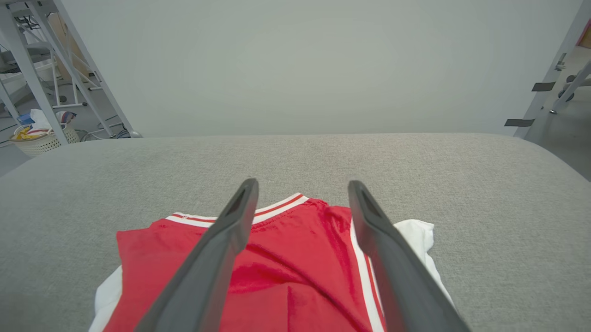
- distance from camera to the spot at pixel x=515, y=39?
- 17.5 in
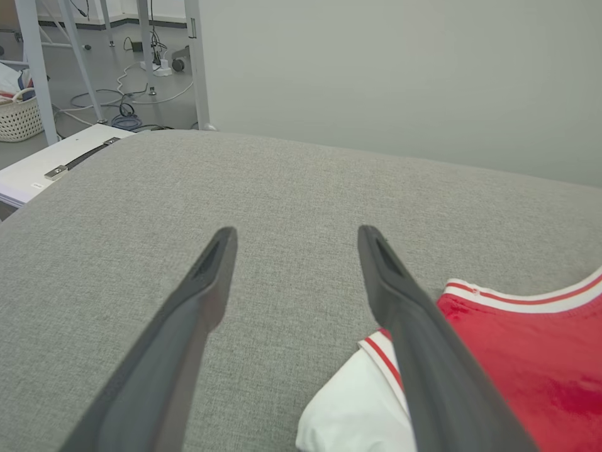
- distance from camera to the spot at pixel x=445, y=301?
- 8.6 in
